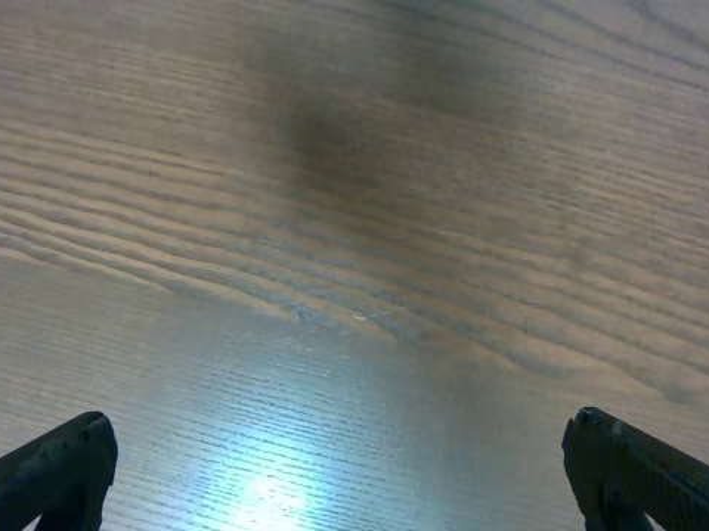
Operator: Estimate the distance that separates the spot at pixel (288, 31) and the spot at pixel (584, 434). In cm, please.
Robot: 28.2 cm
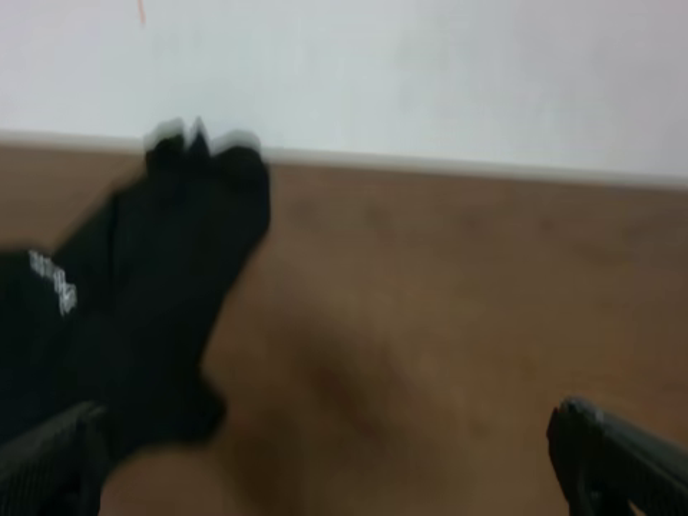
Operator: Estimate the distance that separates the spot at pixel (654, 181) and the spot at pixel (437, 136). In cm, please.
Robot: 31.1 cm
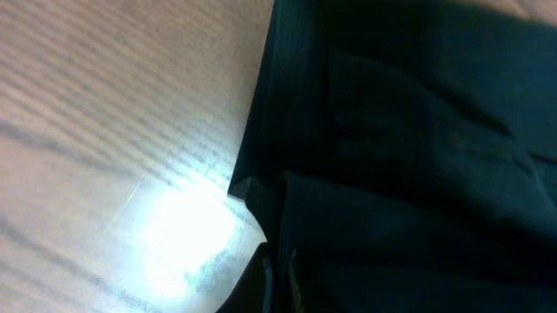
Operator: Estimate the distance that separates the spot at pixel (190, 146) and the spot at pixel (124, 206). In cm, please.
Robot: 5.1 cm
